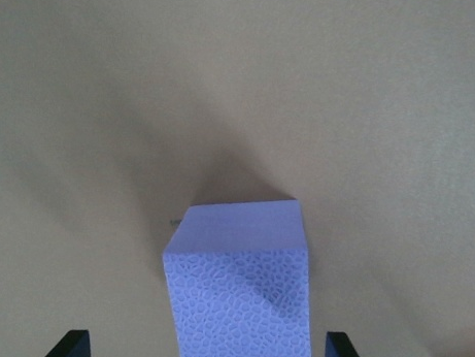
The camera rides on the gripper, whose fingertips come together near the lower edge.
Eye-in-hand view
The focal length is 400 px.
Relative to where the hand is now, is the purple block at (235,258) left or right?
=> Right.
